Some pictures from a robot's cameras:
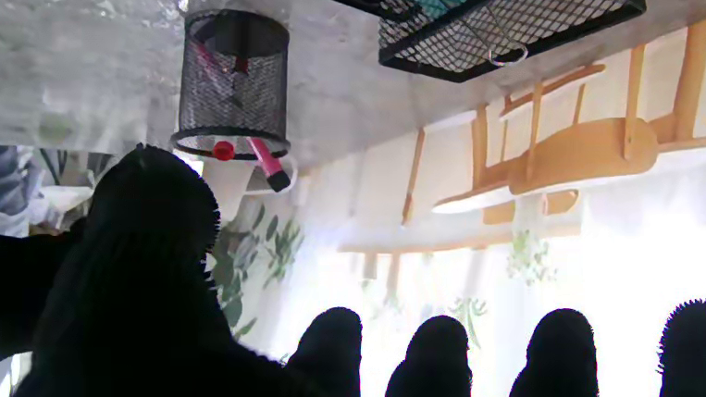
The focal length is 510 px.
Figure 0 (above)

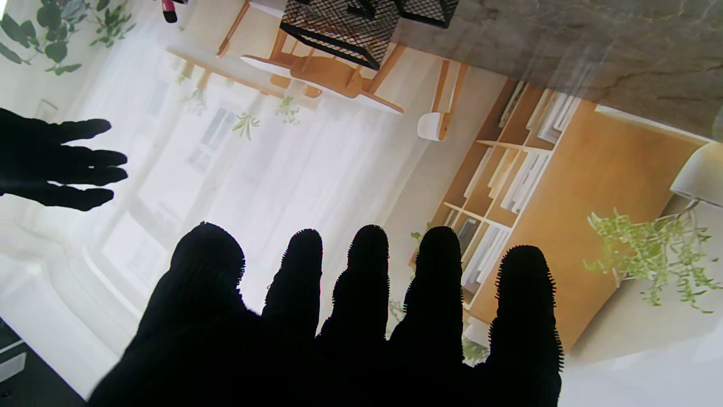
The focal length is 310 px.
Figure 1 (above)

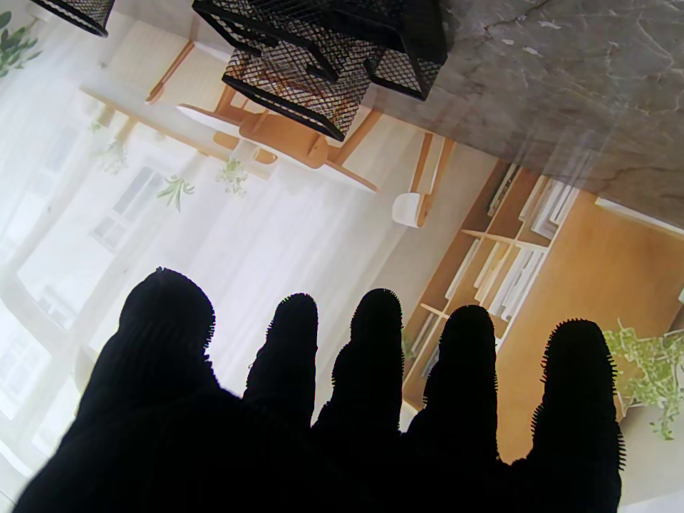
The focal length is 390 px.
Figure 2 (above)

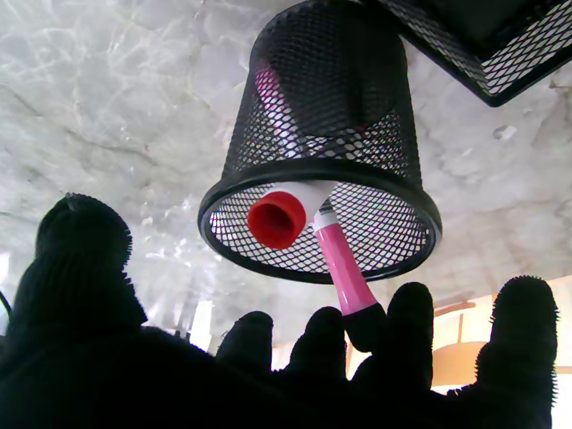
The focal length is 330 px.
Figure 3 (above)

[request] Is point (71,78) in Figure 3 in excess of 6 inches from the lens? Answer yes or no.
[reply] yes
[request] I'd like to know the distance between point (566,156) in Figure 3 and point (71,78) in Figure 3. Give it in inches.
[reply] around 12.2 inches
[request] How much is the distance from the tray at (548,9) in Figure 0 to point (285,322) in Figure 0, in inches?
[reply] around 32.8 inches
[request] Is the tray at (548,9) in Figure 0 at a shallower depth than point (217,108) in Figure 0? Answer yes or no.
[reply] yes
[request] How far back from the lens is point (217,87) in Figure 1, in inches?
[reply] around 28.4 inches
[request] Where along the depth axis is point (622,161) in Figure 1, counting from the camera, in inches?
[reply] around 16.9 inches
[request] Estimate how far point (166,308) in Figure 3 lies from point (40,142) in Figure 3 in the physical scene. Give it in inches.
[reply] around 20.5 inches
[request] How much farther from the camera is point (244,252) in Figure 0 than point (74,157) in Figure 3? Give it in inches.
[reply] 35.5 inches
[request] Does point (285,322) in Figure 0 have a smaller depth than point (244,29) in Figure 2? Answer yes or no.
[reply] no
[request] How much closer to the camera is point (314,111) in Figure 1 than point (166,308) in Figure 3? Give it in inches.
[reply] 4.5 inches
